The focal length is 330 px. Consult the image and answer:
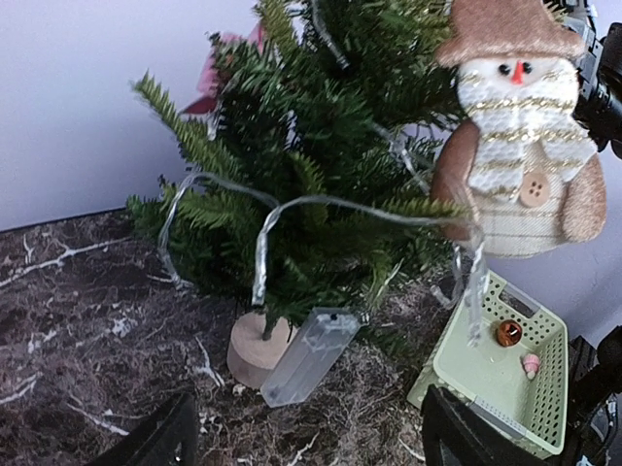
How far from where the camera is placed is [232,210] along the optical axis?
0.184m

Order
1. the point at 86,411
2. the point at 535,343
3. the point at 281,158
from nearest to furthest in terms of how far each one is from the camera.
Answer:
the point at 281,158 < the point at 86,411 < the point at 535,343

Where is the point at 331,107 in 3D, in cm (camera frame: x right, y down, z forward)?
(1.3, -5.5, 13.8)

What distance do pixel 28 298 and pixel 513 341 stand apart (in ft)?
2.412

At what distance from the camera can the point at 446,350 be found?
1.486 ft

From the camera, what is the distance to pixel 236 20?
0.477m

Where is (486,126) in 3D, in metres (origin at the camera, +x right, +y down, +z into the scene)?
(0.070, -0.041, 0.109)

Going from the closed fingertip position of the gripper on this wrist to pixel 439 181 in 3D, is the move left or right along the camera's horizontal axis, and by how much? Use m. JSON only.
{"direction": "right", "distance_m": 0.053}

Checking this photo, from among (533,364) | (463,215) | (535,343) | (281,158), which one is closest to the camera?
(463,215)

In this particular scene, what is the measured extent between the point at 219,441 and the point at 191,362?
98mm

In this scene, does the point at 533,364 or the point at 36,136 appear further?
the point at 533,364

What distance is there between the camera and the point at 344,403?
0.352 m

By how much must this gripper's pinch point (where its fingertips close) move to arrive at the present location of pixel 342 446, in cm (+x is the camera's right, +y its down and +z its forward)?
(4.0, 17.2, 21.3)

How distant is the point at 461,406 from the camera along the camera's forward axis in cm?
7.3

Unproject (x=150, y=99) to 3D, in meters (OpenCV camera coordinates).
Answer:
(-0.071, -0.063, 0.135)

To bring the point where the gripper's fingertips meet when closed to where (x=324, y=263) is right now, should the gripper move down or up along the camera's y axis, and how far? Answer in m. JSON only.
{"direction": "up", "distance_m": 0.038}

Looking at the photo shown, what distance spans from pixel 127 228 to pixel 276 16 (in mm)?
435

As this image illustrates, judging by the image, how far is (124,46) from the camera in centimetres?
39.5

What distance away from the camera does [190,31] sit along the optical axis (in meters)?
0.443

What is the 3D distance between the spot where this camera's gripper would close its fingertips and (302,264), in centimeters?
9.0

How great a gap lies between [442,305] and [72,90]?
699 millimetres

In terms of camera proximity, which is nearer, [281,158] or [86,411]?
[281,158]

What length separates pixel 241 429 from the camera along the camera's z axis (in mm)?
296

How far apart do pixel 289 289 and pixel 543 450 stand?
0.352m

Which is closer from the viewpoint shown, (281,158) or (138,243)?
(281,158)

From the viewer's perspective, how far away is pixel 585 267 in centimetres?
55.3

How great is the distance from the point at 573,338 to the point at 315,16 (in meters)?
0.849
